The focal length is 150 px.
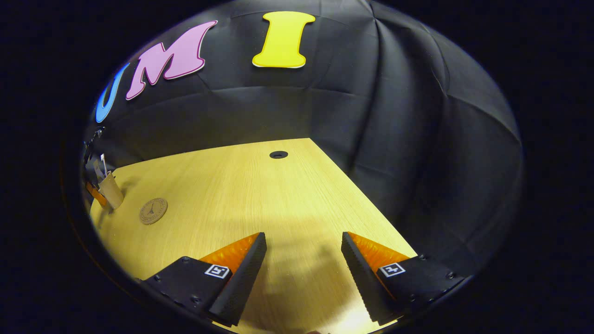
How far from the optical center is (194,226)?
188 mm

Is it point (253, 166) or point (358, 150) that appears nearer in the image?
point (253, 166)

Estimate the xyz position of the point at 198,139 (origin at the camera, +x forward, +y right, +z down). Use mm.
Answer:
(445, -360, -128)

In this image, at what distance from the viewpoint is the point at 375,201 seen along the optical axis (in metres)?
0.504

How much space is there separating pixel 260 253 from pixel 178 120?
0.530 meters

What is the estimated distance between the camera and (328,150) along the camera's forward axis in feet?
1.879

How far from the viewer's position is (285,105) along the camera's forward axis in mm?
454

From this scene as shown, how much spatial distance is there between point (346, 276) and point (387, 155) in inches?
17.16

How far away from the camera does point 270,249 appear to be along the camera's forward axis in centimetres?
16.9

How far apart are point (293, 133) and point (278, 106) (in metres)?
0.132

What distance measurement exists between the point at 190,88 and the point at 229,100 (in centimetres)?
15.6

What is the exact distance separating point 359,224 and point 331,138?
417 millimetres

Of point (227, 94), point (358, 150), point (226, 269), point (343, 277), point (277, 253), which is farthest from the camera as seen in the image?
point (358, 150)

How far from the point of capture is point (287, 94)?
1.401 feet

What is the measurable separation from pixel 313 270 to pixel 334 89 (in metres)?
0.557

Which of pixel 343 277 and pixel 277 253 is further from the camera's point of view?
pixel 277 253

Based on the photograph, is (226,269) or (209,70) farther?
(209,70)

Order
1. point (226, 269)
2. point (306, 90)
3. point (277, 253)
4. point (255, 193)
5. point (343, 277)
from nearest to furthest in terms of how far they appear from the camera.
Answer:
point (226, 269)
point (343, 277)
point (277, 253)
point (255, 193)
point (306, 90)

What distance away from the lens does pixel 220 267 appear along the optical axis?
0.220 ft

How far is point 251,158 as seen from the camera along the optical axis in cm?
41.1

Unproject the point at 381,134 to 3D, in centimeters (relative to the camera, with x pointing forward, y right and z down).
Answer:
(42.4, 27.5, -13.7)

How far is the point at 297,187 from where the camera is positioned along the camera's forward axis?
296 mm

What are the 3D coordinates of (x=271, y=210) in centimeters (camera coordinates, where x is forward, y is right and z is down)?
(23.6, -4.4, 7.4)
